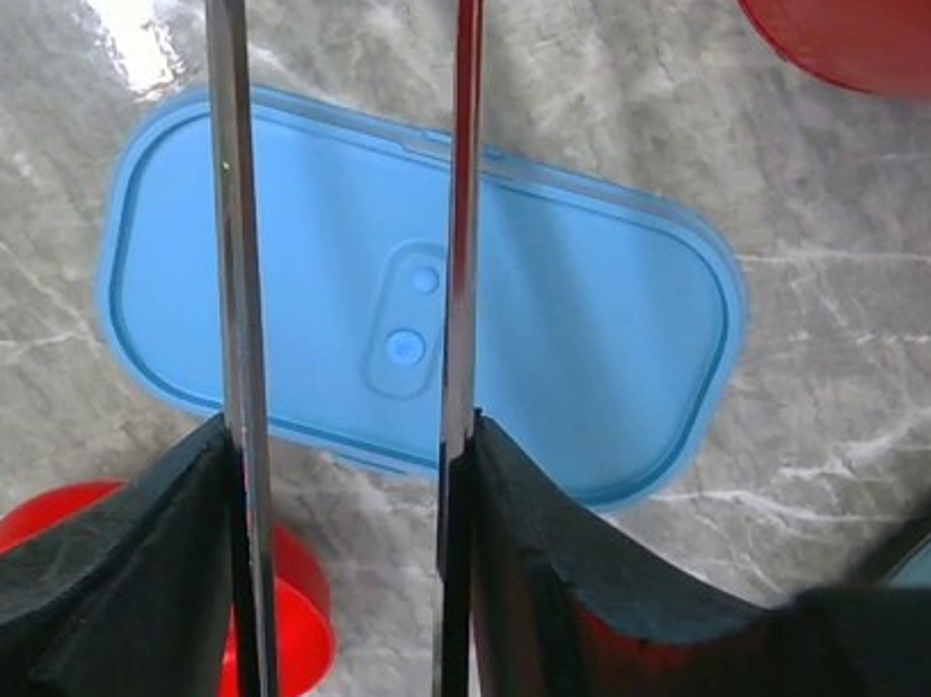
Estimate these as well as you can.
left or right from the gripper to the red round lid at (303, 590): Left.
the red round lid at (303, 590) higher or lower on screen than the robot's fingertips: Lower.
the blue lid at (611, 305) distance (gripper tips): 133 mm.
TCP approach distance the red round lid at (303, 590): 22 mm.
